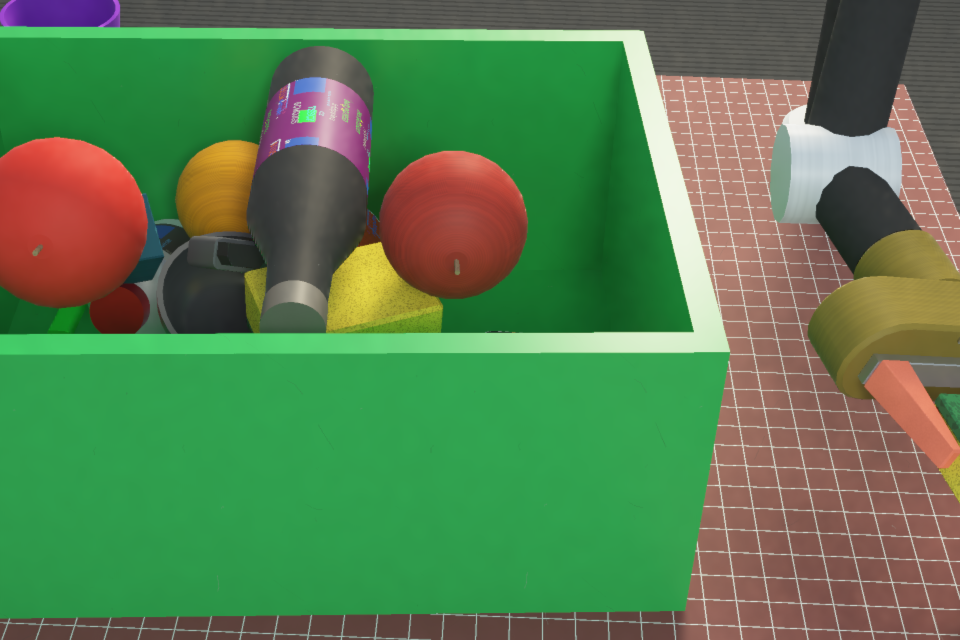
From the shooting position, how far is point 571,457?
25.47 inches

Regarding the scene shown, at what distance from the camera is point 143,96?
33.32 inches

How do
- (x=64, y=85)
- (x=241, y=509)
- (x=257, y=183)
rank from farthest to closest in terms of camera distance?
(x=64, y=85) > (x=257, y=183) > (x=241, y=509)

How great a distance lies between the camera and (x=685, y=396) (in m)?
0.626

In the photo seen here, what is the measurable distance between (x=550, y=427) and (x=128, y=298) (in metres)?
0.268

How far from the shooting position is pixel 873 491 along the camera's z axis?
0.787 metres

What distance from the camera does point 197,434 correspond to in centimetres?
63.0

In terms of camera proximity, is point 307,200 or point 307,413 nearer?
point 307,413

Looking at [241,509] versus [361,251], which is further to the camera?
[361,251]

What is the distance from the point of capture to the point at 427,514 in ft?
2.188

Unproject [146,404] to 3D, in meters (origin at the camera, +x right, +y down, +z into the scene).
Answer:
(-0.145, 0.037, 0.618)

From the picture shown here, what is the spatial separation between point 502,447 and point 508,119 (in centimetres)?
28.7

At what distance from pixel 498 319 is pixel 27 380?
13.93 inches

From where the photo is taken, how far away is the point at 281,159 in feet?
2.318

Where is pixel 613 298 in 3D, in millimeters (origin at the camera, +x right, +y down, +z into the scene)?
(83, -13, 879)

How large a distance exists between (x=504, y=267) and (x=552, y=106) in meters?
0.197

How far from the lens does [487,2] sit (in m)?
3.177

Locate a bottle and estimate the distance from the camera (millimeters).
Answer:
(310, 183), 690 millimeters
